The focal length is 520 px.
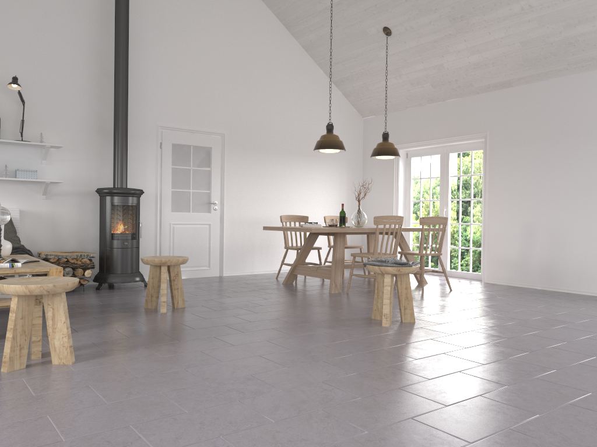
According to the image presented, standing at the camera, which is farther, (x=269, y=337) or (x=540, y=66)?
(x=540, y=66)

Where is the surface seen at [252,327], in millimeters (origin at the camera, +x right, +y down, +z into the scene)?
(-361, 811, 4028)

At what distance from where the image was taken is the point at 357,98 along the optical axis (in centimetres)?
872

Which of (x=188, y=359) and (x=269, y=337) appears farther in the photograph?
(x=269, y=337)

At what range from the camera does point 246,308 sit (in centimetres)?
485

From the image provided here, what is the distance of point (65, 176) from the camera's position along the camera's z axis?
6.21 metres

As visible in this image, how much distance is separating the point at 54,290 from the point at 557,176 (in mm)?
5822

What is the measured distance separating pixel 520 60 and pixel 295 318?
175 inches

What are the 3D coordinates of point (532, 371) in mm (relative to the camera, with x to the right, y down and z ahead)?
(1339, 845, 2958)

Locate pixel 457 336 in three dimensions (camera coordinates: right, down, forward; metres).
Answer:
(1.18, 0.83, 3.82)

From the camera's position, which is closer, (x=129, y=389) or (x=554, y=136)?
(x=129, y=389)

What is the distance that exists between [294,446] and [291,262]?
6302 mm

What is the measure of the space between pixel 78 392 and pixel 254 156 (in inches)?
221

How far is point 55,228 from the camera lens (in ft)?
20.2

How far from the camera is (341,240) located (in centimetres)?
627

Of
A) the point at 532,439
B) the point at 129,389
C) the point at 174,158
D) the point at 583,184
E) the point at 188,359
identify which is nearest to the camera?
the point at 532,439

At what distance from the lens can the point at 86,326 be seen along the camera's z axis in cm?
399

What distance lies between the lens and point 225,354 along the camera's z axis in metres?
3.22

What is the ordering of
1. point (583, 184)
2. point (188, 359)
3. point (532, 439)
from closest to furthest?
point (532, 439) → point (188, 359) → point (583, 184)

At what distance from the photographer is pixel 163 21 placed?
6.90m

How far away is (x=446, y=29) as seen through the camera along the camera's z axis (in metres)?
6.59

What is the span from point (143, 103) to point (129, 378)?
4.83 metres

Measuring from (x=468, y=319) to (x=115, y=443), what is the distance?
10.9 ft
